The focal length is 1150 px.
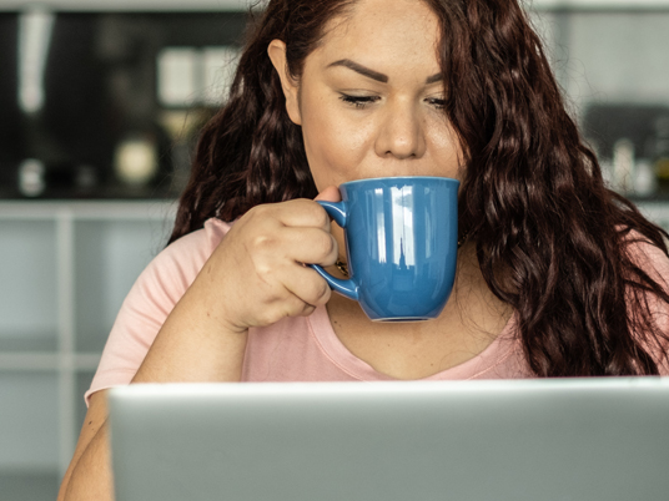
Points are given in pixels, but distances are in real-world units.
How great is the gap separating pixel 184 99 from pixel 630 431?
3.23 meters

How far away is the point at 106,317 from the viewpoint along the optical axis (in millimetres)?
3403

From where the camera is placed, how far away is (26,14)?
3.60 m

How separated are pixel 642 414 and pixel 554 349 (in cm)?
57

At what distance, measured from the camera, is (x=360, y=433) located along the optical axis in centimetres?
46

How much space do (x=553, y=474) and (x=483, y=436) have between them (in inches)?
1.3

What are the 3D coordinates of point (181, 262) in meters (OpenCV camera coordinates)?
(-0.15, 0.01, 1.12)

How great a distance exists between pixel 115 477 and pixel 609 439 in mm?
201

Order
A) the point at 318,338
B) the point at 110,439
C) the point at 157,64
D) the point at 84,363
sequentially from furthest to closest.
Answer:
the point at 157,64 > the point at 84,363 > the point at 318,338 > the point at 110,439

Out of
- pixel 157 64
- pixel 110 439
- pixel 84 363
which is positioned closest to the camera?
pixel 110 439

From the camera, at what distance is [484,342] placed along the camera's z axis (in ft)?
3.49

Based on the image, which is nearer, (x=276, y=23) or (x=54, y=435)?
(x=276, y=23)

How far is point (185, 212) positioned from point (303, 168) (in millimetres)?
134

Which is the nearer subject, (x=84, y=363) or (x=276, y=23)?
(x=276, y=23)

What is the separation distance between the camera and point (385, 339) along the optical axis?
1.07 m

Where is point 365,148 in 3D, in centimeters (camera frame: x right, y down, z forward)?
(3, -9, 100)

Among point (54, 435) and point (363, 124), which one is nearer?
point (363, 124)

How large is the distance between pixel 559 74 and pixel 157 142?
1.23m

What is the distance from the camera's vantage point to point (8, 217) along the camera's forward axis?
3035 millimetres

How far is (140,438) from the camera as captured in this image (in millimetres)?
466

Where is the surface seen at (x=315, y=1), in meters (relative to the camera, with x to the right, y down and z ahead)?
(-0.02, -0.22, 1.05)

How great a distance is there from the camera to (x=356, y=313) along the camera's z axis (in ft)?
3.57

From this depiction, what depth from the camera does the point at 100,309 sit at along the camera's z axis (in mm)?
3373
